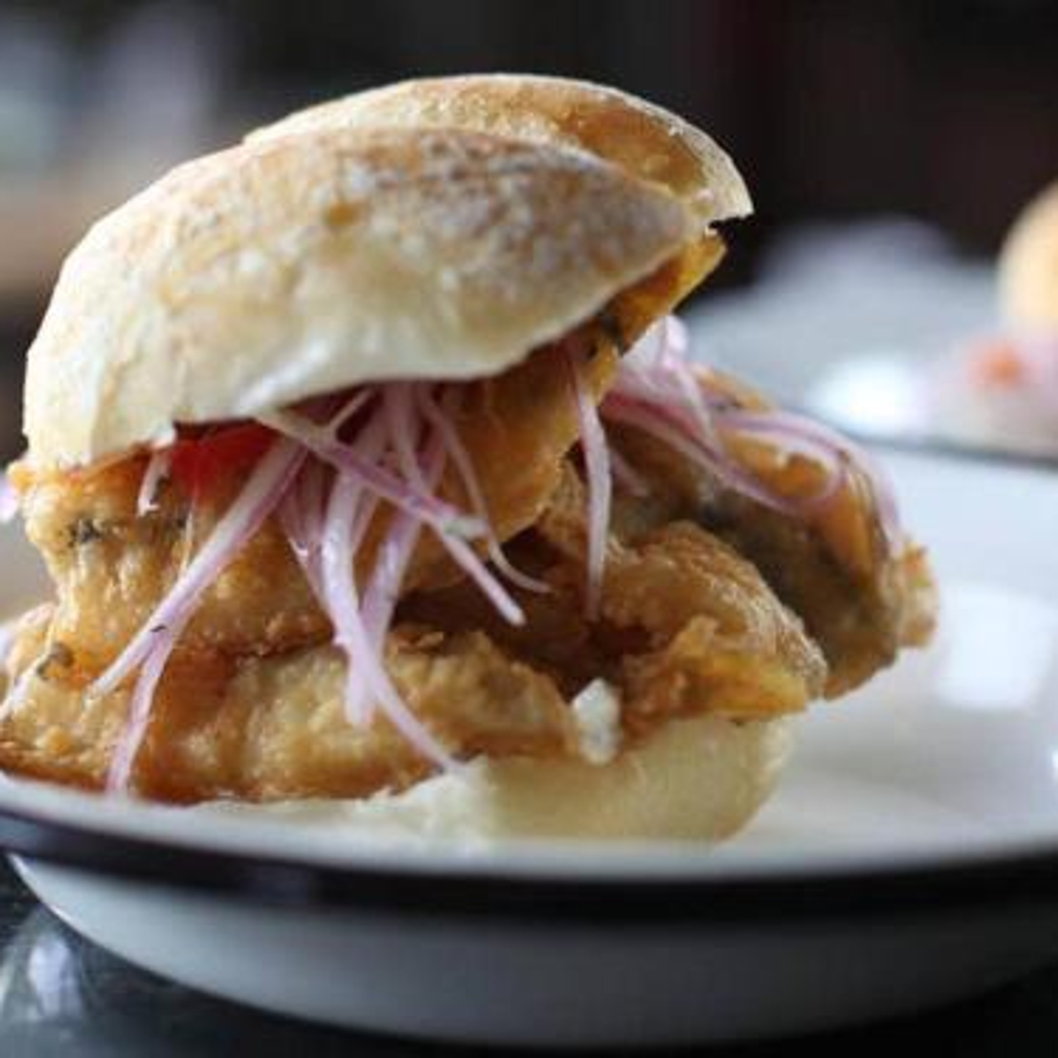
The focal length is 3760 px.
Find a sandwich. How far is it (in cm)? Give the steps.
Pixel: (435, 483)
Edges: (29, 441), (918, 551)
Size in pixels = √((918 - 29)² + (551 - 441)²) = 896 px
Actual size ≈ 12.0 cm
Distance = focal length × actual size / size in pixels = 3760 × 12.0 / 896 = 50.4 cm
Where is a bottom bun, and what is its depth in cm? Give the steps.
Pixel: (579, 791)
Edges: (224, 808), (782, 763)
Size in pixels = √((782 - 224)² + (808 - 763)²) = 560 px
Actual size ≈ 7.6 cm
Distance = focal length × actual size / size in pixels = 3760 × 7.6 / 560 = 51.0 cm
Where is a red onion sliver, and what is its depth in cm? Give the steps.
Pixel: (593, 481)
Edges: (582, 354), (596, 613)
Size in pixels = √((596 - 582)² + (613 - 354)²) = 259 px
Actual size ≈ 3.6 cm
Distance = focal length × actual size / size in pixels = 3760 × 3.6 / 259 = 52.3 cm
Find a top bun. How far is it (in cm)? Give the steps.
Pixel: (354, 266)
Edges: (32, 362), (726, 159)
Size in pixels = √((726 - 32)² + (362 - 159)²) = 723 px
Actual size ≈ 9.3 cm
Distance = focal length × actual size / size in pixels = 3760 × 9.3 / 723 = 48.4 cm
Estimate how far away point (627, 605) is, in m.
0.518
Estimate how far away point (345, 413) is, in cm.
49.6
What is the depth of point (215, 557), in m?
0.500
